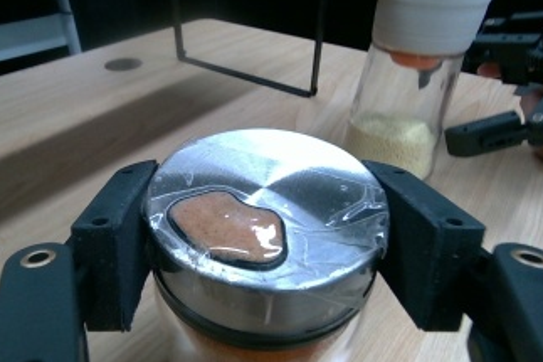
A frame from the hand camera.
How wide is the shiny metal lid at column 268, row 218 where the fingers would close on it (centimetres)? 4.9 cm
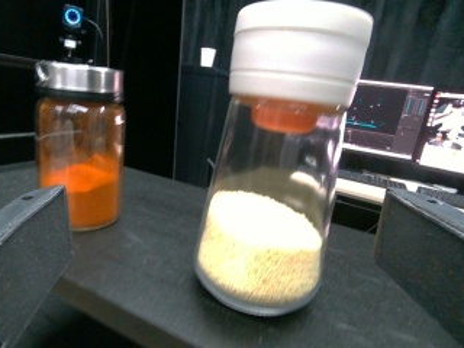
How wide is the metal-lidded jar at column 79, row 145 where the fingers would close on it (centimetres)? 5.2 cm
